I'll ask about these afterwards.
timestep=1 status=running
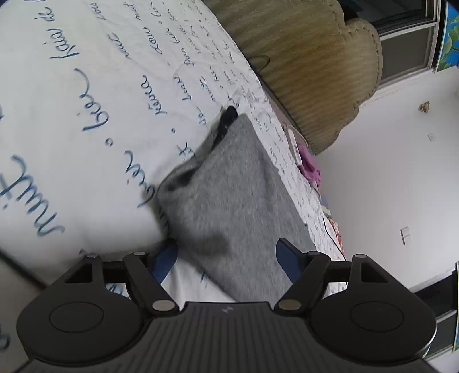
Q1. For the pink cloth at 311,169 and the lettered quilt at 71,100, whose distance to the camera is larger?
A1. the pink cloth

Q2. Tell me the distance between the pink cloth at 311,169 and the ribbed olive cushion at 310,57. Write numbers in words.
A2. twenty-three inches

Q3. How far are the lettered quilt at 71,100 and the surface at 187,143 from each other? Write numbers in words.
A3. four inches

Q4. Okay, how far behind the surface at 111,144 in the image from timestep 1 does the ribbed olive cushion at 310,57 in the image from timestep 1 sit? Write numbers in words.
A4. thirty inches

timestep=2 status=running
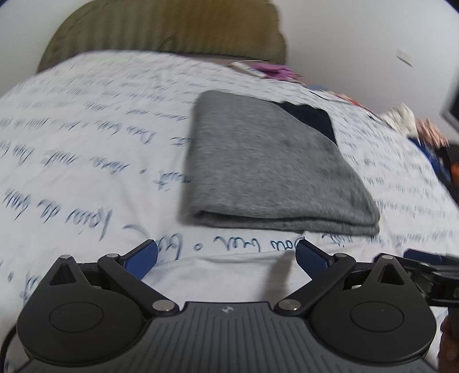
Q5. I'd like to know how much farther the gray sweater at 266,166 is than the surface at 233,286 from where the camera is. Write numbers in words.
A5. three inches

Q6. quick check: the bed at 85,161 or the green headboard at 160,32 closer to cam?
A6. the bed

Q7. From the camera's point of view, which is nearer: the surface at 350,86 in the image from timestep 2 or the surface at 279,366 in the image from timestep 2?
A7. the surface at 279,366 in the image from timestep 2

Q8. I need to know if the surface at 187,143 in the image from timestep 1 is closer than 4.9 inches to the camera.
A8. nope

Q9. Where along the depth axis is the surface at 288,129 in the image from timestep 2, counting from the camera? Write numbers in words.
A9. ten inches

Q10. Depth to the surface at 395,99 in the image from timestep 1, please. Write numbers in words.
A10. fifty-one inches

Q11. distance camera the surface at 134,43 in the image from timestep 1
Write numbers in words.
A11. six inches

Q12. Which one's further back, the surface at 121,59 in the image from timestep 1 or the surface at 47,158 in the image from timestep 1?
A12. the surface at 121,59 in the image from timestep 1

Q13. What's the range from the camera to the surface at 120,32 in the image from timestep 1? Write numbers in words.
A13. six inches

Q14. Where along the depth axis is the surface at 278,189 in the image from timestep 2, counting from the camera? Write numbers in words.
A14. seven inches

